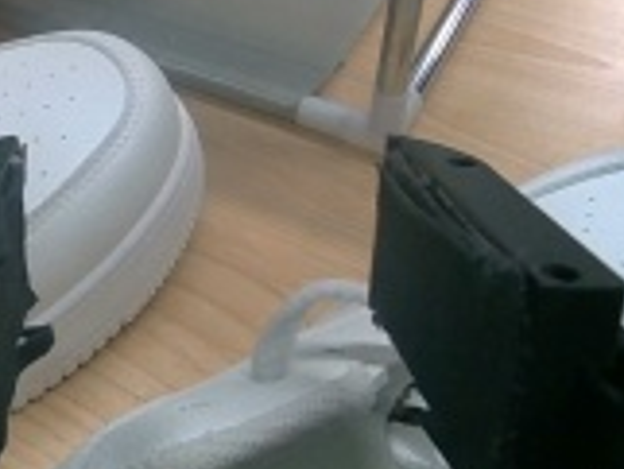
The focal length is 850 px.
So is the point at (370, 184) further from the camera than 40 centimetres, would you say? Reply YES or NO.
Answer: NO
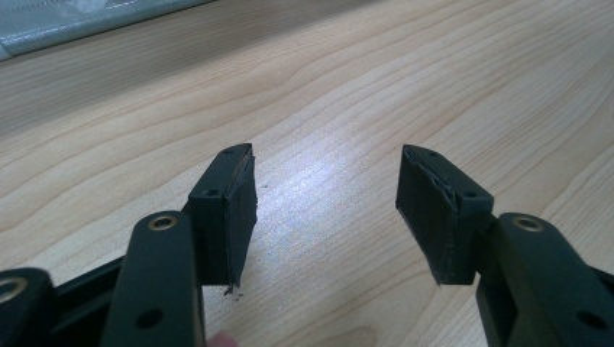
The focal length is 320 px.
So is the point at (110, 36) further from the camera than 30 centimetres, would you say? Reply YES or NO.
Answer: NO
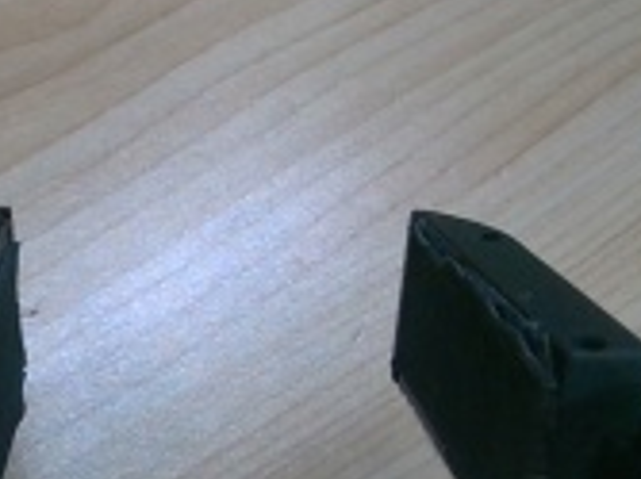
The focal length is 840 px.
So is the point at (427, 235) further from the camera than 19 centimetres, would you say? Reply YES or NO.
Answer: NO
